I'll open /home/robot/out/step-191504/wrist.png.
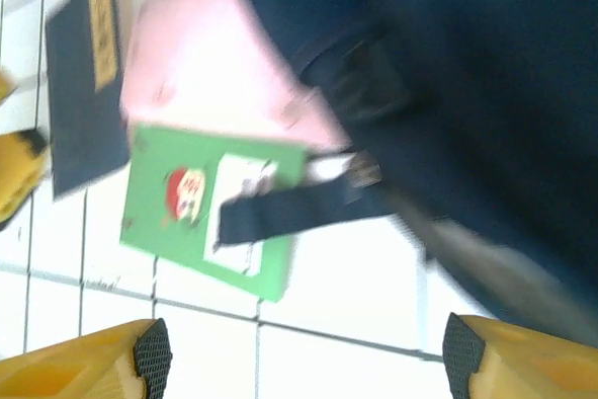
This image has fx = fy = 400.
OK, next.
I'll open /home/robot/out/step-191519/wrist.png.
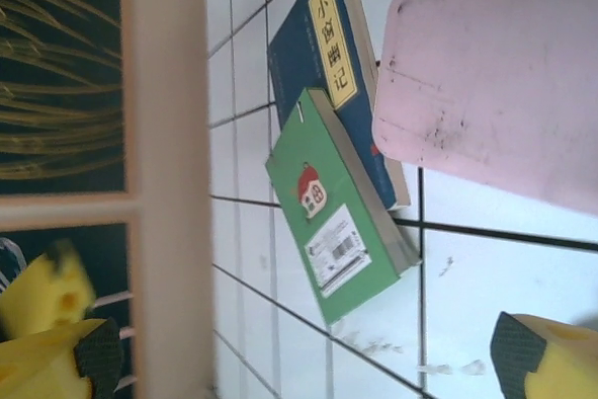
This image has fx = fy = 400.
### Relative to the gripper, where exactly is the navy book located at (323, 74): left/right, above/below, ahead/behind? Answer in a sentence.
The arm brings its fingertips to the navy book located at (323, 74) by translating the gripper 0.6 inches right, 0.7 inches up and 9.1 inches forward.

